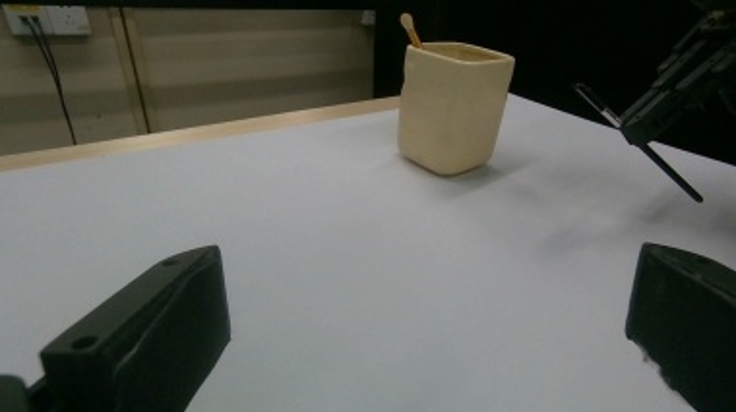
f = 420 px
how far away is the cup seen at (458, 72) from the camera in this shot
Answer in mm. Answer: 356 millimeters.
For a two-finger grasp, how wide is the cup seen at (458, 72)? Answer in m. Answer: 0.098 meters.
